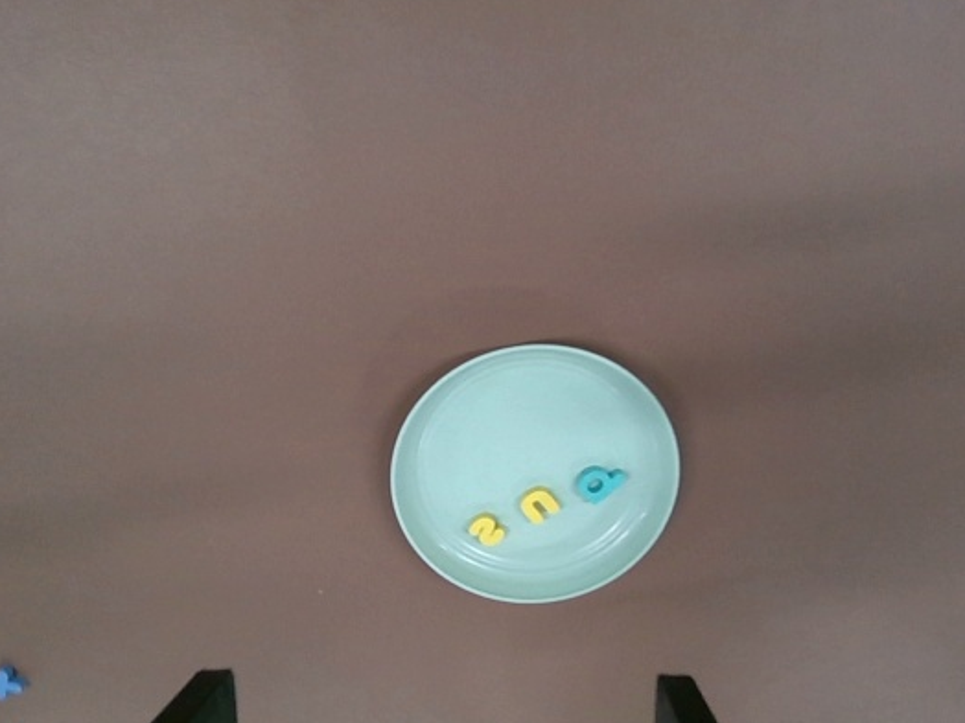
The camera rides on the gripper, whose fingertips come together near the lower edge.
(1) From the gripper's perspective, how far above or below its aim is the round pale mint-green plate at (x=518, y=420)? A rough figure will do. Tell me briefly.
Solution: Shift 29 millimeters up to line up.
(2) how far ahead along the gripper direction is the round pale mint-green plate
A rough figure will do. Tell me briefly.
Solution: Around 336 millimeters to go.
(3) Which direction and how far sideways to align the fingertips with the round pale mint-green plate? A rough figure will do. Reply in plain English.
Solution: 27 millimeters to the right to line up with the round pale mint-green plate.
